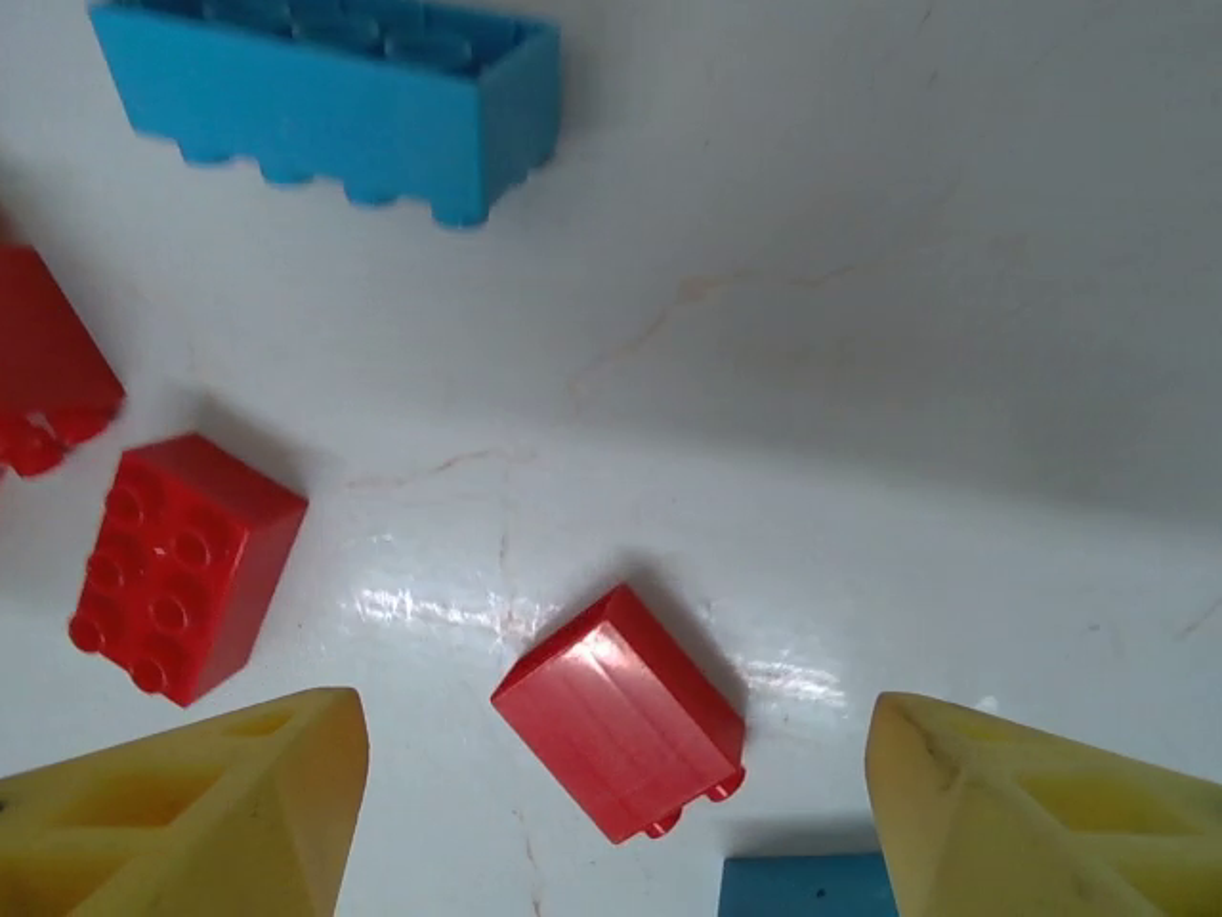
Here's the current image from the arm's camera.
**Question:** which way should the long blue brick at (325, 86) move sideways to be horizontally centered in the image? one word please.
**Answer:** Right.

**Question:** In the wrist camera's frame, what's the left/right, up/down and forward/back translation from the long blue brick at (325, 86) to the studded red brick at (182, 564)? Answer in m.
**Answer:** Left: 0.045 metres, down: 0.073 metres and forward: 0.043 metres.

